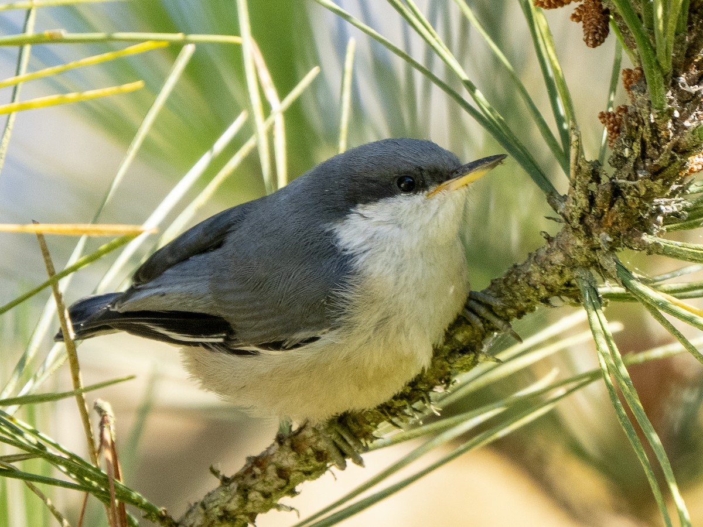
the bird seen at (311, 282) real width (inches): 2
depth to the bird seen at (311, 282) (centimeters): 23
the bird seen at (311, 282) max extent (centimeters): 10
